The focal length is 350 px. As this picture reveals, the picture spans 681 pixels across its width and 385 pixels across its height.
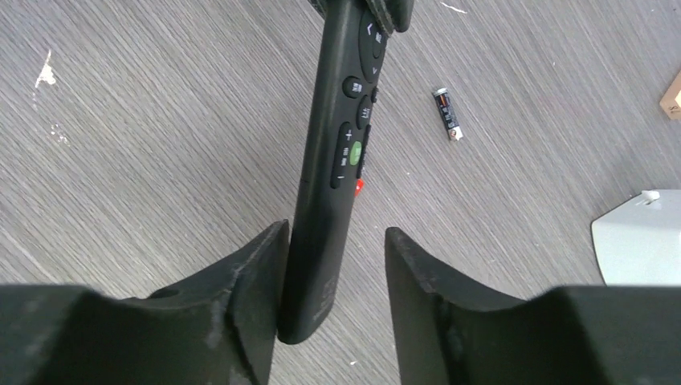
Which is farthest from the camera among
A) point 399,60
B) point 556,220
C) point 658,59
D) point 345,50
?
point 658,59

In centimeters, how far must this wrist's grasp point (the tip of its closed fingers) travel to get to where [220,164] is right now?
11.6

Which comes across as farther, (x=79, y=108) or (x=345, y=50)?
(x=79, y=108)

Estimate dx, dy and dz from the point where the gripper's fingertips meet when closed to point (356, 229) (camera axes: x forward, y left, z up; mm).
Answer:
(106, -13, -10)

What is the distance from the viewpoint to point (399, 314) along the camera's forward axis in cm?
10.9

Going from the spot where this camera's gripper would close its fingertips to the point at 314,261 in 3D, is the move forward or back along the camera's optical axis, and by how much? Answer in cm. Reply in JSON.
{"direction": "back", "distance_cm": 2.8}

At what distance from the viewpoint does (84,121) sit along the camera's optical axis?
0.677ft

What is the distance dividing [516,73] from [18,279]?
0.39 metres

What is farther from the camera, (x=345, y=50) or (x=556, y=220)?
(x=556, y=220)

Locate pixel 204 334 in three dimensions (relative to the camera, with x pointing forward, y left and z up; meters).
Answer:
(0.060, 0.024, -0.024)

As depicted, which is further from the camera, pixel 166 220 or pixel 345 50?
pixel 166 220

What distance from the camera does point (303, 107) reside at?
247 mm

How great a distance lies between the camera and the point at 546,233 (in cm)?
30.9

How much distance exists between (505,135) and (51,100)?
32.7 centimetres

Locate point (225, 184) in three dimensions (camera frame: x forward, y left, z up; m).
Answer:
(0.229, 0.077, 0.006)

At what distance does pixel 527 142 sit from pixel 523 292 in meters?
0.13

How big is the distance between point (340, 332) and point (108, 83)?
0.732ft

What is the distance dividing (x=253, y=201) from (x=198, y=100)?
0.07 m

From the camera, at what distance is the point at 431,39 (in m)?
0.28

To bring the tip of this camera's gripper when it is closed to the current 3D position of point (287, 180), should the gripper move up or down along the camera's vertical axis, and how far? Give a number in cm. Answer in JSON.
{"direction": "up", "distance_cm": 2.6}

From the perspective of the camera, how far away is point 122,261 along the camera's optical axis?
21.0cm

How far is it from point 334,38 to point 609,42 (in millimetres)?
373

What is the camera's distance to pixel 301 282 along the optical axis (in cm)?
12.3

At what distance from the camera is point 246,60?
236 mm

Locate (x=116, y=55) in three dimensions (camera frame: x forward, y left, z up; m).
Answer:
(0.212, 0.140, 0.085)

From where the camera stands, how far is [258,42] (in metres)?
0.24

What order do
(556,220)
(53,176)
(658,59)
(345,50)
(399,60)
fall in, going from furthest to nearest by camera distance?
1. (658,59)
2. (556,220)
3. (399,60)
4. (53,176)
5. (345,50)
